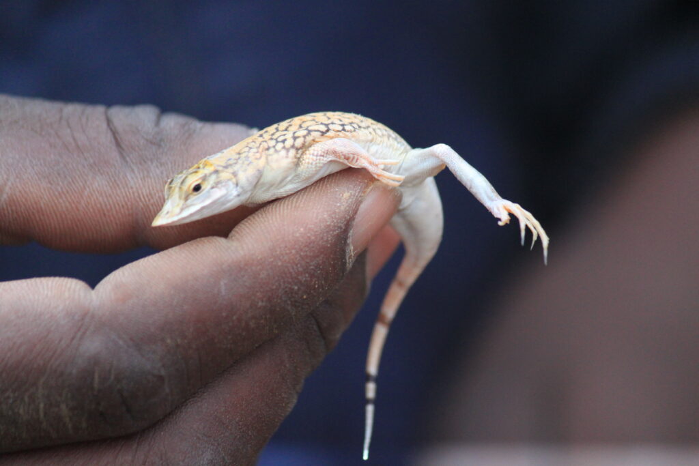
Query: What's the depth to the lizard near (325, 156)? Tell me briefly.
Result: The range from the camera to the lizard near (325, 156) is 11.2 cm.
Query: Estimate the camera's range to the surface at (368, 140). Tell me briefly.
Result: The depth of the surface at (368, 140) is 11.9 cm.
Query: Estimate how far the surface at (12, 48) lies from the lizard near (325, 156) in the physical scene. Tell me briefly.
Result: The 3D distance between the lizard near (325, 156) and the surface at (12, 48) comes to 8.3 cm.
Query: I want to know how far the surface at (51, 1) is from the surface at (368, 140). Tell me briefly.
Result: The distance separating the surface at (51, 1) and the surface at (368, 140) is roughly 7.9 cm.
